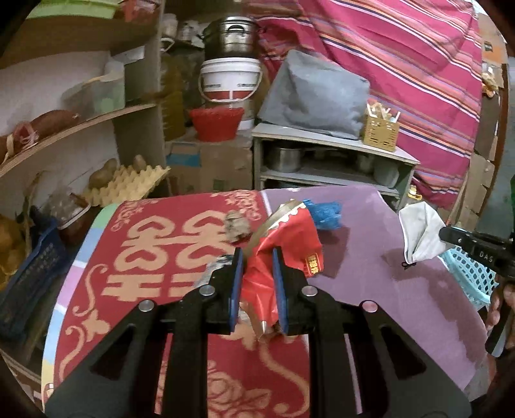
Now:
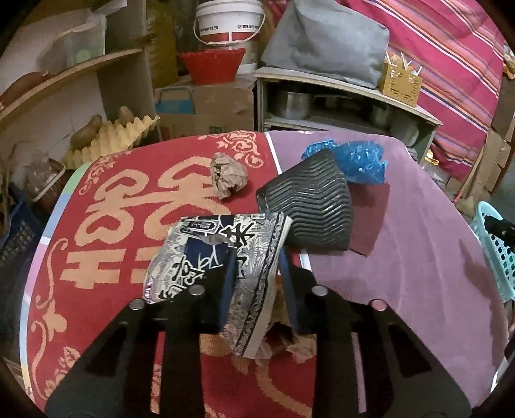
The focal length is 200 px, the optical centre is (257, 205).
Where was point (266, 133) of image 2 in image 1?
[263, 192]
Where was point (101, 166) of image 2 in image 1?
[130, 209]
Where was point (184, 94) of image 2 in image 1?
[193, 149]
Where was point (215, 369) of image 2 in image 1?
[232, 348]
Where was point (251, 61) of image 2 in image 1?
[249, 117]
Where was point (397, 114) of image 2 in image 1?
[378, 159]
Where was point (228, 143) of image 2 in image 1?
[234, 200]
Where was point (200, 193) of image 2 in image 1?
[216, 238]
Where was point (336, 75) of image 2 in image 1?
[323, 130]
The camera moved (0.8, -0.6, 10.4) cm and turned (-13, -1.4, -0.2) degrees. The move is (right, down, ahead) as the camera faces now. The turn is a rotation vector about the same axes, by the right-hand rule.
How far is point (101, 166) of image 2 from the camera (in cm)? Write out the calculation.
In image 1: (130, 209)
Lens distortion: too large to triangulate
Estimated depth ≈ 27.2 cm
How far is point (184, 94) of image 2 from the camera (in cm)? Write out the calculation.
In image 1: (193, 149)
Lens distortion: too large to triangulate
Estimated depth ≈ 53.8 cm
